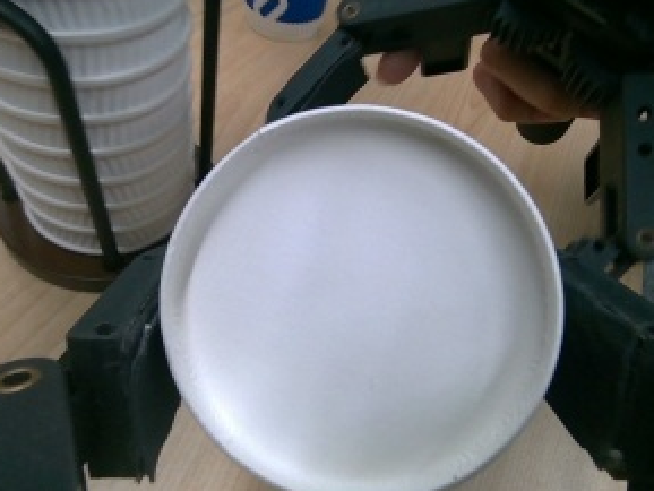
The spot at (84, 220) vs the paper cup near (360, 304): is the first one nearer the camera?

No

